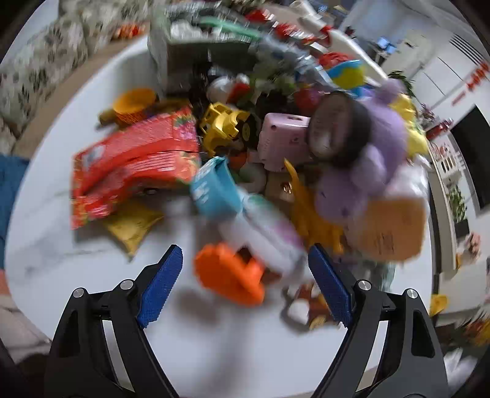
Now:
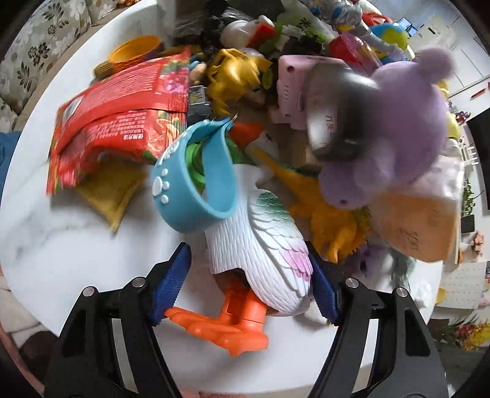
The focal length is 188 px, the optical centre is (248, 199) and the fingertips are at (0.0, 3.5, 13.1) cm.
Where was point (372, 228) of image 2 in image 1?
[347, 243]
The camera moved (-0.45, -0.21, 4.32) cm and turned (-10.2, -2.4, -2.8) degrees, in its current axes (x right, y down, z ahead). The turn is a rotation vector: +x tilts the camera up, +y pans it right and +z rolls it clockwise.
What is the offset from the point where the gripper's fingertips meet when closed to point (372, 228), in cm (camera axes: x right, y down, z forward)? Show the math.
Match in image 1: (347, 243)
Lens distortion: too large to triangulate
Depth ~ 13.9 cm
Right of the camera ~ 11.0 cm
Down from the camera ~ 2.6 cm
Offset = (right, down, depth) - fingertips = (11.0, 2.6, 13.9) - (0.0, 3.5, 13.1) = (11.0, -0.9, 0.8) cm
Would the fingertips close on that exact spot? no
